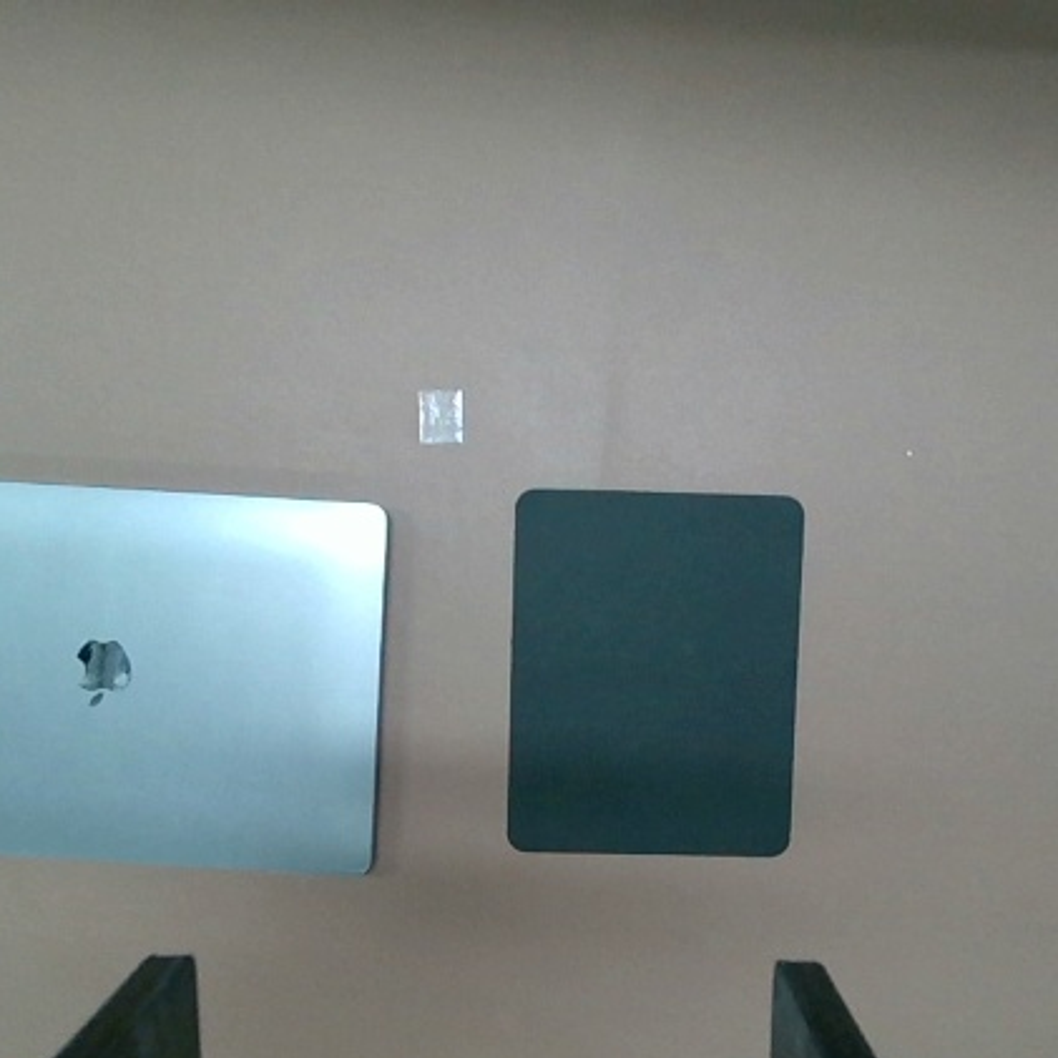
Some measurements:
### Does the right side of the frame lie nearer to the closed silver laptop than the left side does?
no

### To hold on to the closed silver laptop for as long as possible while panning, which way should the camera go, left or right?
left

